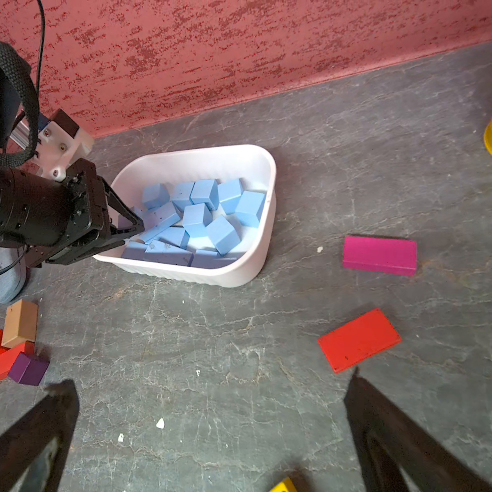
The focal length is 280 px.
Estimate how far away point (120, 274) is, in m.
0.407
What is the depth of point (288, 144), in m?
0.400
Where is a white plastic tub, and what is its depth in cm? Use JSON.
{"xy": [247, 162], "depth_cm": 35.2}
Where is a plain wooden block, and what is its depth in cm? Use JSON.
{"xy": [23, 311], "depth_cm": 41.1}
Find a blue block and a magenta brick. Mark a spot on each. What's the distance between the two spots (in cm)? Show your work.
Blue block: pixel (252, 200), depth ~ 33.6 cm
Magenta brick: pixel (381, 255), depth ~ 26.4 cm
Difference across the image ~ 12.6 cm
Depth difference = 33.6 - 26.4 = 7.2 cm
Total distance = sqrt(difference across the image**2 + depth difference**2) = sqrt(12.6**2 + 7.2**2) = 14.5 cm
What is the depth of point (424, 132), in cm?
32.5
